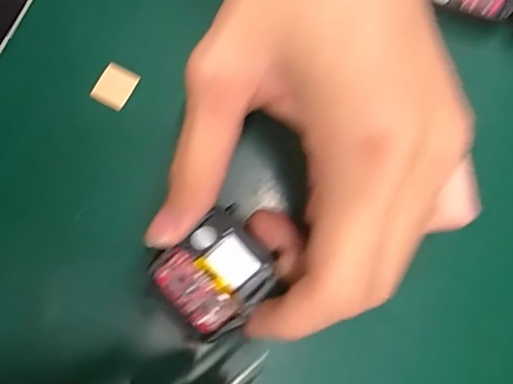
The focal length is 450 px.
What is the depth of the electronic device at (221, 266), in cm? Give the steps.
Endpoints: (175, 314), (261, 243)
Real size ≈ 4.3 cm
Size in the image = √((261 - 175)² + (314 - 243)²) = 112 px
Depth = focal length · real size / size in the image = 450 · 4.3 / 112 = 17.3 cm
